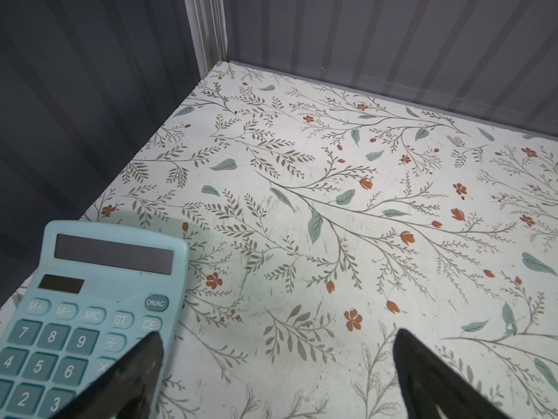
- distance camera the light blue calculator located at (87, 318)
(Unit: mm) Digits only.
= 172
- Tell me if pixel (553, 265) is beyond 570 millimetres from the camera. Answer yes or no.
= No
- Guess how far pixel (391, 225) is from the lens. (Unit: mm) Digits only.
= 259
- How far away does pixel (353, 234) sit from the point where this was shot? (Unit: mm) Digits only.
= 251
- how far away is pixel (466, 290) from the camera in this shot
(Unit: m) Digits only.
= 0.226
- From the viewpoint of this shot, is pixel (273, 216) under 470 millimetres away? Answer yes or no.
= Yes
